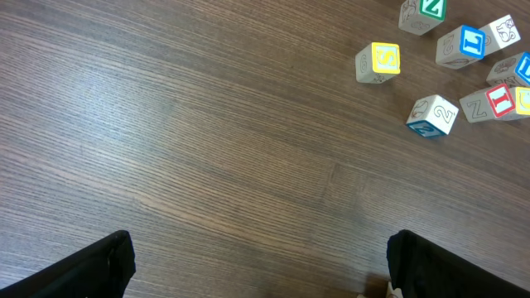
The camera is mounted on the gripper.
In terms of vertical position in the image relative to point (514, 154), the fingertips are further down.
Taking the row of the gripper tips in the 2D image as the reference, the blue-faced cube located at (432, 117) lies above it.
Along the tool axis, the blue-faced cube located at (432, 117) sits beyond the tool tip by 17.7cm.
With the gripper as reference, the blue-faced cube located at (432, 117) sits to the right.
